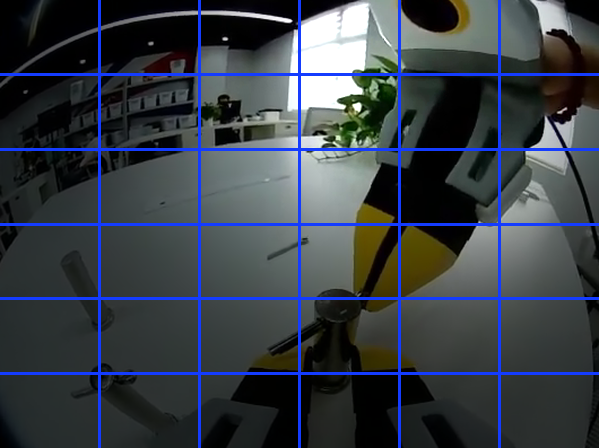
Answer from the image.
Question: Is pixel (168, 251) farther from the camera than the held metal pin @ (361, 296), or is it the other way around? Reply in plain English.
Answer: It's pixel (168, 251).

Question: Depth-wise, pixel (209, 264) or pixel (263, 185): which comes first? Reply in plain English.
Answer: Going with pixel (209, 264).

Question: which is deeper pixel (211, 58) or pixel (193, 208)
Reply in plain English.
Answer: Pixel (211, 58) sits farther back.

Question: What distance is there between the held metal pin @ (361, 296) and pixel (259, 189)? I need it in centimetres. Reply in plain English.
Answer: Approximately 34.3 centimetres.

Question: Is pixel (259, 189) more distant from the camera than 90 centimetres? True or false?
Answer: False

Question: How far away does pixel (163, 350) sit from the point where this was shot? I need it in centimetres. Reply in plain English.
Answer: I'd say 12.9 centimetres.

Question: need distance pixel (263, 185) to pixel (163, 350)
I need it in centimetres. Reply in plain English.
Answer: Close to 34.3 centimetres.

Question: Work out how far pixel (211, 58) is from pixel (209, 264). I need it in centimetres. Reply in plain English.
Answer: Somewhere around 577.7 centimetres.

